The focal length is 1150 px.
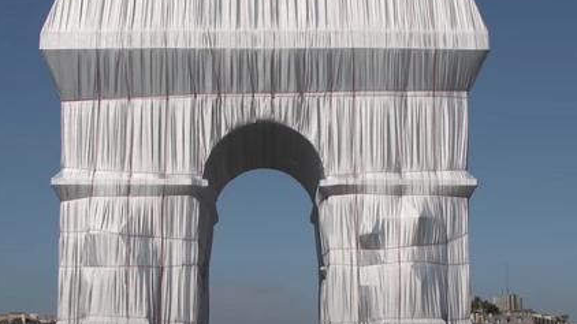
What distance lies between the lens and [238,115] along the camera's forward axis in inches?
1433

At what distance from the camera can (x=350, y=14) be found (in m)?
36.7

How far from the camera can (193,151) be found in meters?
36.2

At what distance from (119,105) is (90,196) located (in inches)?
120

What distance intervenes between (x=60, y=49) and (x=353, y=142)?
964 cm

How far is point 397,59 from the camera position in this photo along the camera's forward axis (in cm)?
3634

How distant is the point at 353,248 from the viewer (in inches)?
1414

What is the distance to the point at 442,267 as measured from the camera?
118 feet

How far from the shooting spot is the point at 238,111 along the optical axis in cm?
3644

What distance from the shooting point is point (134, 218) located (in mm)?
35616

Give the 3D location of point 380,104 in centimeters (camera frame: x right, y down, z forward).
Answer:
(294, -183, 3664)

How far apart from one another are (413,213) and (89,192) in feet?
33.2

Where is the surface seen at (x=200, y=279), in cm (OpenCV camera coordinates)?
(-286, 381, 3713)

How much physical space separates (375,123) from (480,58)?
397cm

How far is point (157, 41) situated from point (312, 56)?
4.86 metres

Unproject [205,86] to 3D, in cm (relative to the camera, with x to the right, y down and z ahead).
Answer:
(-262, -238, 3641)

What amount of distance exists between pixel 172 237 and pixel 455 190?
9.03m

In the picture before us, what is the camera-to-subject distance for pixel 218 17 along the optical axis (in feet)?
120
